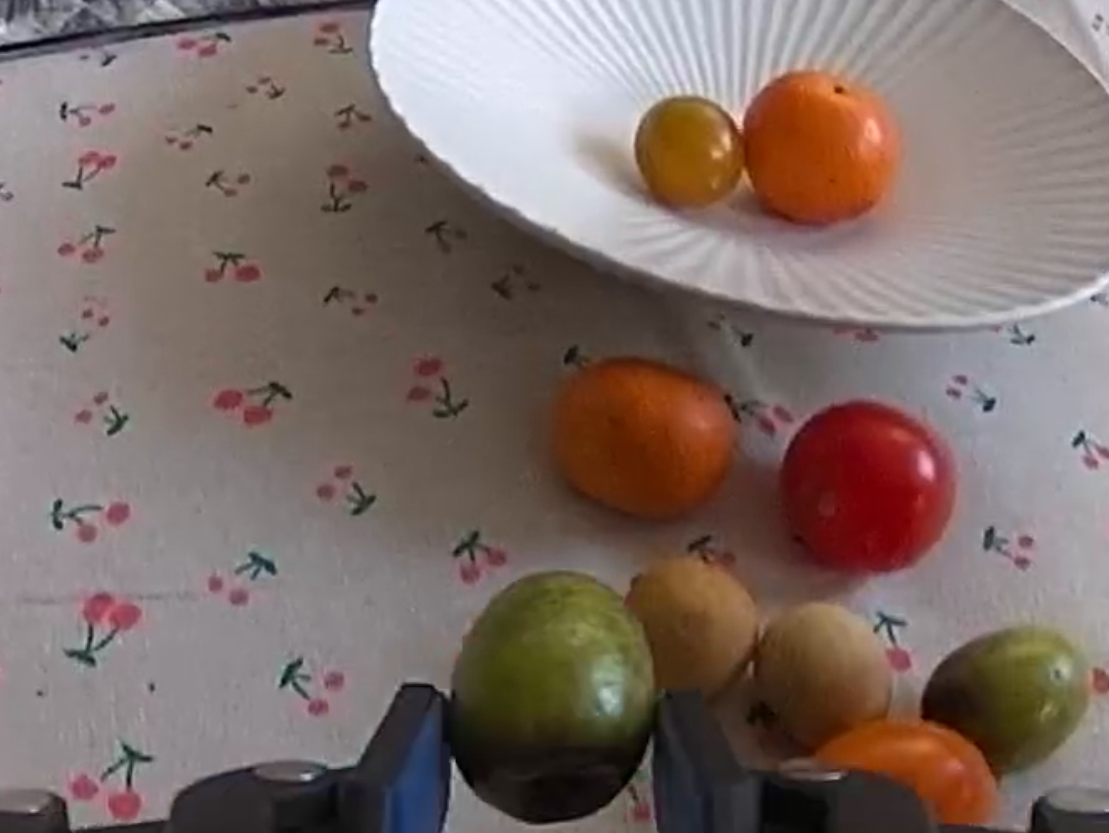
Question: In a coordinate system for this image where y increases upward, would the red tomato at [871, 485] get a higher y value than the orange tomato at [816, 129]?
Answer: no

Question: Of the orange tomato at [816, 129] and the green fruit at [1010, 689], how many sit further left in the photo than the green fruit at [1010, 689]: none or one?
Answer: one

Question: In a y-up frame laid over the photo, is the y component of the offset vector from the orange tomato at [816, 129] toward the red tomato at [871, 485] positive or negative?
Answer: negative

